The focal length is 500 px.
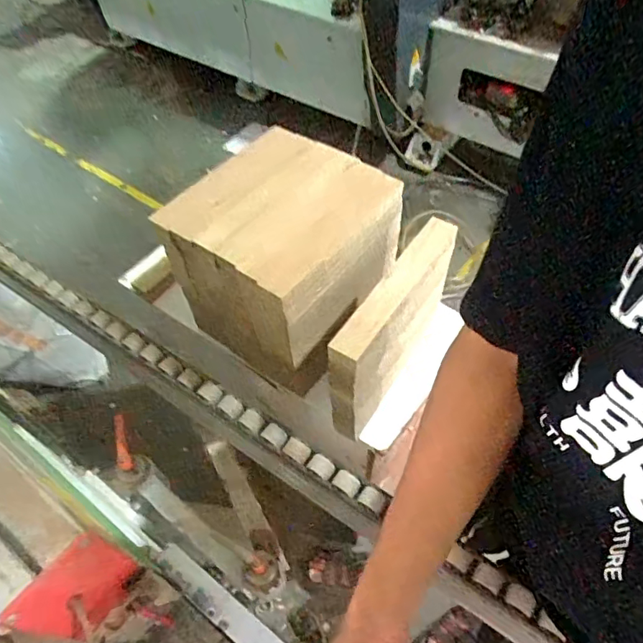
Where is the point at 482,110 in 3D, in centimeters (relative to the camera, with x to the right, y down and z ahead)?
(61.7, -80.0, 194.9)

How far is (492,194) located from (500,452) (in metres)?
1.93

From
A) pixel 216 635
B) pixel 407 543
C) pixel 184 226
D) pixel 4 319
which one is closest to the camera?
pixel 407 543

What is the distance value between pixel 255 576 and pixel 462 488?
416 mm

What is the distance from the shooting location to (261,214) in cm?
76.4

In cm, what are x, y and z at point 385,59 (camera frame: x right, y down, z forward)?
(21.6, -87.5, 173.8)

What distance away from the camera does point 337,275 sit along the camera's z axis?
0.76m

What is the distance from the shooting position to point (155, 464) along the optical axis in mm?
859

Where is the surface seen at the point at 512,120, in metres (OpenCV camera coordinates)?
(0.753, -0.783, 2.002)

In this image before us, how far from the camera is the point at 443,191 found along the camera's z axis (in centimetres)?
218.7

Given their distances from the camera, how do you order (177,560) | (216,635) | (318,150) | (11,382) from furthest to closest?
(11,382) > (318,150) > (177,560) > (216,635)

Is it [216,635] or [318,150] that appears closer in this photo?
[216,635]

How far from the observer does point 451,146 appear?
2251 mm

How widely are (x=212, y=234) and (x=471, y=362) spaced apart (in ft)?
1.44

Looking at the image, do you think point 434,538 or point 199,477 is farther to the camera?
point 199,477

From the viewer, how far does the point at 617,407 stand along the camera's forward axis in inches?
12.14

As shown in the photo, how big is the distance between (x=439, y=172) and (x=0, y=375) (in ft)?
6.31

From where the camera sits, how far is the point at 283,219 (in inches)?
30.05

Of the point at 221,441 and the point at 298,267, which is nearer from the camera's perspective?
the point at 298,267

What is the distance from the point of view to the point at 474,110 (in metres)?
1.94

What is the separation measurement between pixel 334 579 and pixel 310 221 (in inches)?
42.24

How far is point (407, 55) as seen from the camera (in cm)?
179.5

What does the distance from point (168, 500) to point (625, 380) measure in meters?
0.75
